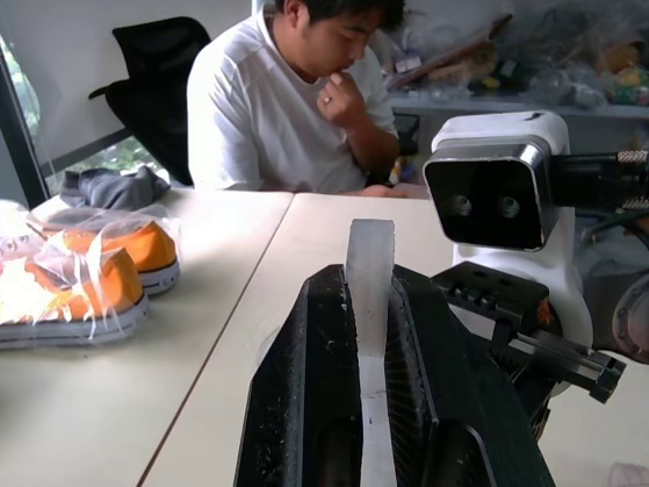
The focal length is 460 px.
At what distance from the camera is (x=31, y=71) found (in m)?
0.964

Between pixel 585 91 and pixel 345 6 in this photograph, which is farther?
pixel 585 91

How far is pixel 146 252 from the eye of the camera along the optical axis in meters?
0.456

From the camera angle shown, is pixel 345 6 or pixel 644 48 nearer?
pixel 345 6

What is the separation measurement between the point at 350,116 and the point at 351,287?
864 millimetres

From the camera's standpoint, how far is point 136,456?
0.313m

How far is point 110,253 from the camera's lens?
406 mm

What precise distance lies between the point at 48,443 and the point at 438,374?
0.358m

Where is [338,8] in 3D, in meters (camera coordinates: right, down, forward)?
(0.022, -0.384, 0.752)

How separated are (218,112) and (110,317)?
0.570m

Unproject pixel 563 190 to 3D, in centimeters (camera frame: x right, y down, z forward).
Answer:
(8.1, -1.8, 15.6)

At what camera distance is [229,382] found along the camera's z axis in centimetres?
37.4

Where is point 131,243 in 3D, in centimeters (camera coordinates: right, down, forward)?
(-19.1, 0.0, 44.8)

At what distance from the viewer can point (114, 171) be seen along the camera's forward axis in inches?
27.06

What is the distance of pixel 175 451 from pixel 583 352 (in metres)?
0.276

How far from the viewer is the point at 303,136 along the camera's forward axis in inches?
36.60

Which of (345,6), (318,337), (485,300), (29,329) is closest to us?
(318,337)

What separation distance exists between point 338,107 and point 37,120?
24.61 inches

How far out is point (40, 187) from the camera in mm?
954

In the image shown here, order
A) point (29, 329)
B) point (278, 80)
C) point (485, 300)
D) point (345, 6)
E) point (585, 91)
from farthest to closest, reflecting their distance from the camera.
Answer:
point (585, 91) > point (278, 80) > point (345, 6) > point (29, 329) > point (485, 300)

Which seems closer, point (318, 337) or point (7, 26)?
point (318, 337)

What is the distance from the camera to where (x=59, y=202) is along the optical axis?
0.670 m

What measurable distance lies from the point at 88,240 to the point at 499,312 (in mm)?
380
